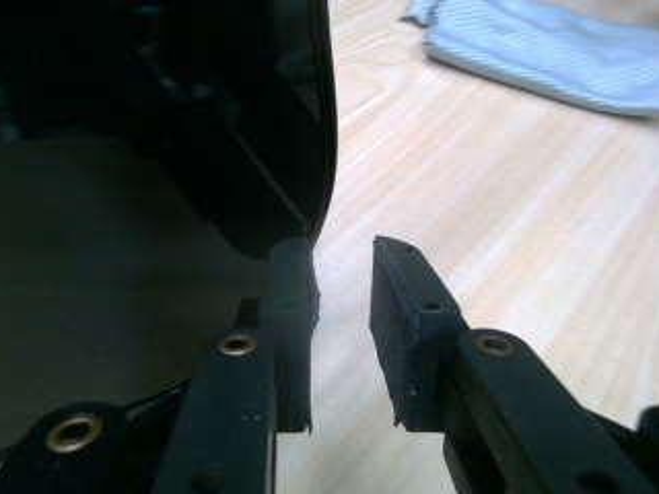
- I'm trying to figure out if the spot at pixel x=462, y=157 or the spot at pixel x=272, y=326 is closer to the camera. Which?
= spot at pixel x=272, y=326
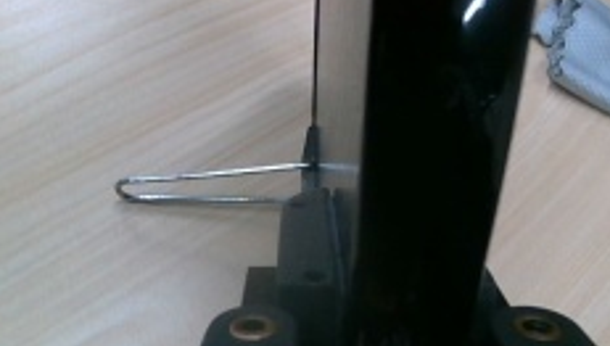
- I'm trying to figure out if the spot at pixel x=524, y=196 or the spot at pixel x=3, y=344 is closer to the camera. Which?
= spot at pixel x=3, y=344
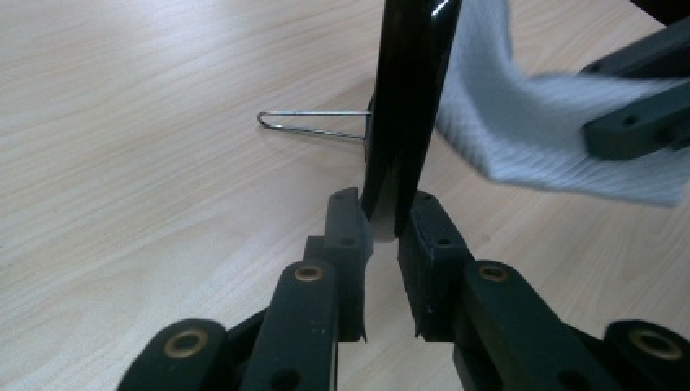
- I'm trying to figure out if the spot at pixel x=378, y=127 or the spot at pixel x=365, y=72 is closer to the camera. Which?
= spot at pixel x=378, y=127
